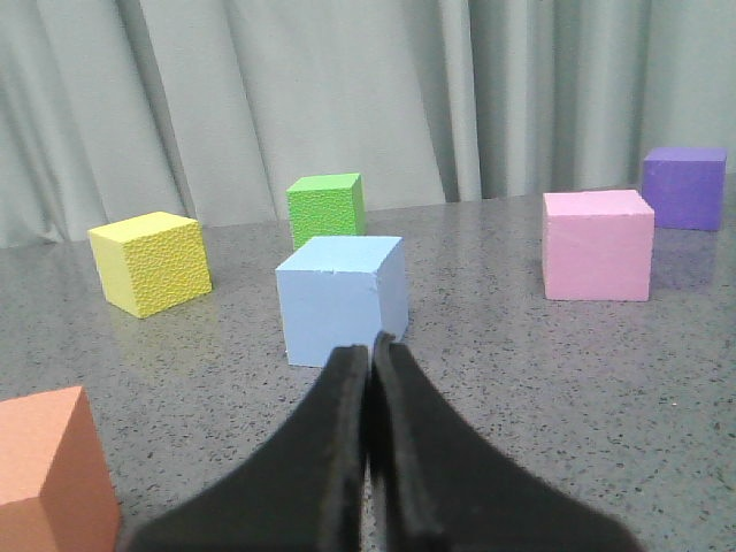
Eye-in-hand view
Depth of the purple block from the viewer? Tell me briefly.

Around 47.5 cm.

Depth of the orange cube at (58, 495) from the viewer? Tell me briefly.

Around 17.0 cm.

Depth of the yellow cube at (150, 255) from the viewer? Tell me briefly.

Around 41.1 cm.

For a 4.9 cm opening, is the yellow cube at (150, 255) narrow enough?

no

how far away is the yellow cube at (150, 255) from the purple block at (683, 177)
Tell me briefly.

43.2 cm

